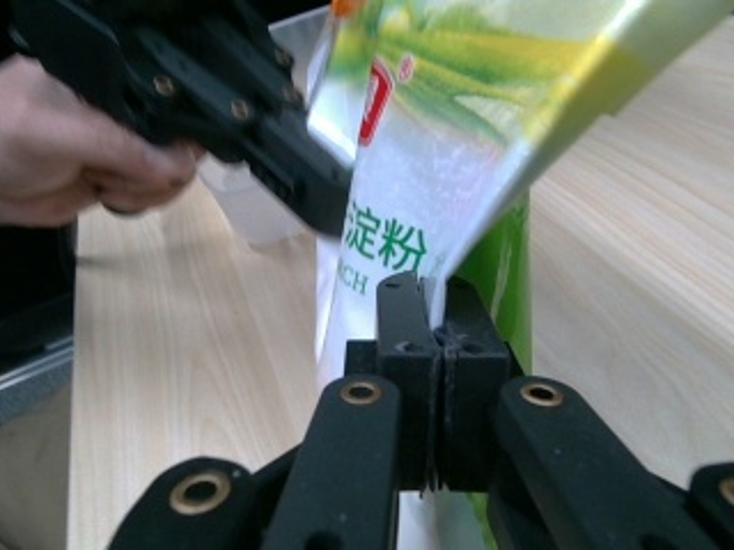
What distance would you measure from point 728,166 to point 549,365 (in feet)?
0.624

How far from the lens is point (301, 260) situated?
12.58 inches

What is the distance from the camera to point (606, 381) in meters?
0.217

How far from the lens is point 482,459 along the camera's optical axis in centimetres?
7.7

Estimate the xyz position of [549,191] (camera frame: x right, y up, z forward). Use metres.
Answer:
(0.118, 0.054, 0.320)

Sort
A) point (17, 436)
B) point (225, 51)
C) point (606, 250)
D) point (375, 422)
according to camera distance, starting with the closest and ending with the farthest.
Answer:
point (375, 422) < point (225, 51) < point (606, 250) < point (17, 436)

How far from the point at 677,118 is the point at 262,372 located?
33.2 centimetres

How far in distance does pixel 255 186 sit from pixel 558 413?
10.07 inches

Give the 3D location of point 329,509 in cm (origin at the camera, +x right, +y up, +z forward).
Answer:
(-0.4, -2.3, 4.9)

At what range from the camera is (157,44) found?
163mm

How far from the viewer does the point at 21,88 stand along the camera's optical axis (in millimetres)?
195

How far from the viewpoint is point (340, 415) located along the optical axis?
65 millimetres

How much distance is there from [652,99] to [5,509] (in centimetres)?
54.6

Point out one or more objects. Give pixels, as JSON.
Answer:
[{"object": "bag", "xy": [425, 147]}]

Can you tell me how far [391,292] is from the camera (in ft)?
0.318

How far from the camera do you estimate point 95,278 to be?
34.8cm

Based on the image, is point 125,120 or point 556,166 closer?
point 125,120

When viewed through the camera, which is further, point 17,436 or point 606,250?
point 17,436
